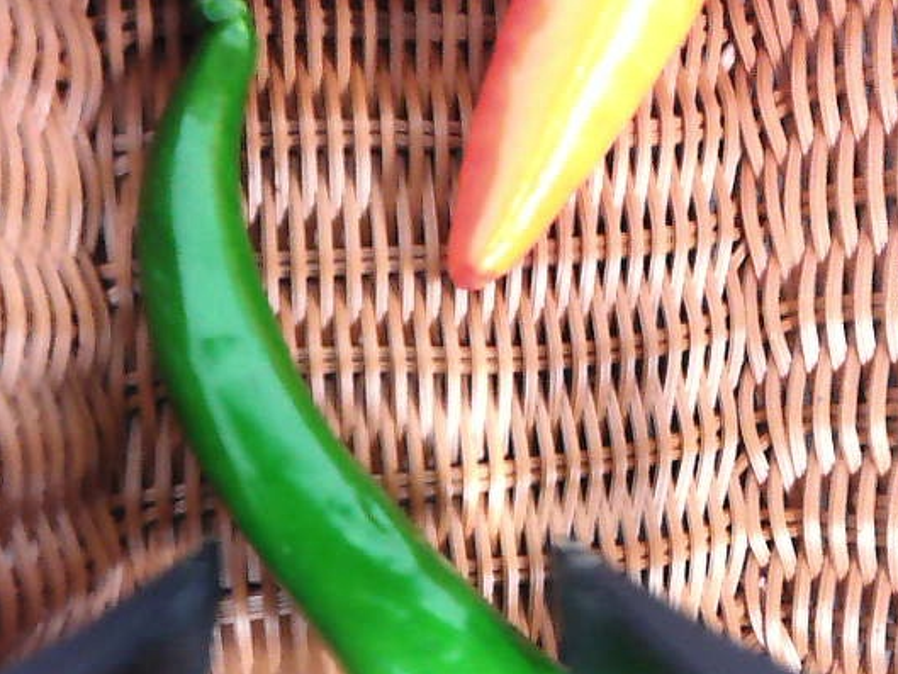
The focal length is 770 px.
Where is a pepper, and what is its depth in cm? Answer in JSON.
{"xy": [574, 65], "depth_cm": 13.8}
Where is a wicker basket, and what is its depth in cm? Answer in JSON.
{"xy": [684, 393], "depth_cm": 17.3}
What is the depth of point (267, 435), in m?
0.124
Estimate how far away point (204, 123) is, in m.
0.139
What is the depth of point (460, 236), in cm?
15.2
